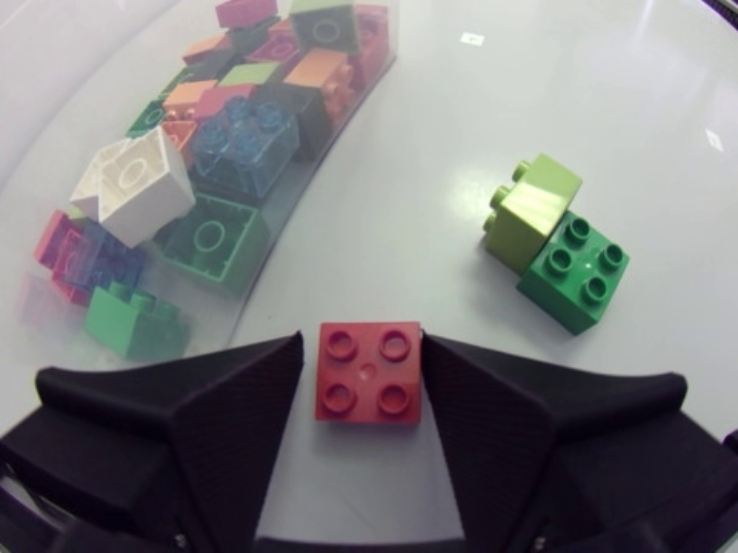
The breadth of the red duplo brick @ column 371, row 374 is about 3.1 centimetres.
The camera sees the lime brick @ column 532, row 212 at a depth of 10.1 centimetres.
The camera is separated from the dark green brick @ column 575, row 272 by 10.1 centimetres.
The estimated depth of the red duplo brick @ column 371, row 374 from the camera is 10.1 centimetres.
